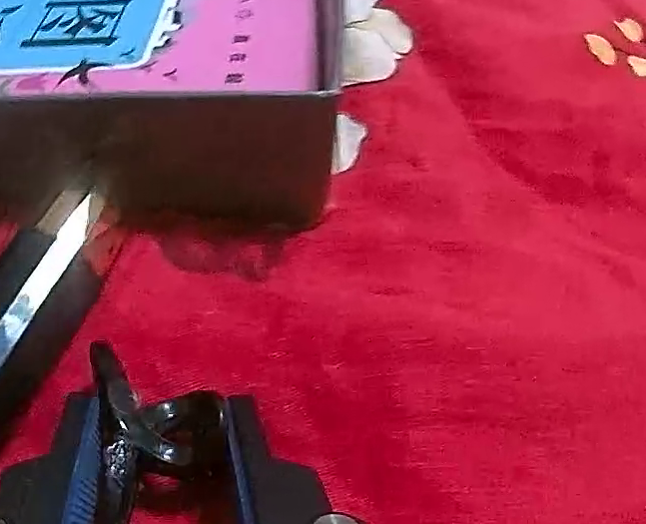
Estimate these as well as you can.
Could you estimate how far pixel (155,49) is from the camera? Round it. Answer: The depth is 20 cm.
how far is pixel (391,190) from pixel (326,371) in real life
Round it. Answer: Estimated: 6 cm.
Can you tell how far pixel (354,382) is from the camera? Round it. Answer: 13 cm or so.
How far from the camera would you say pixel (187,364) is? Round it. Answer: About 13 cm.
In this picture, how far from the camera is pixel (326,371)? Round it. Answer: Looks like 13 cm.
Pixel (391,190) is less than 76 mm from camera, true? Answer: no
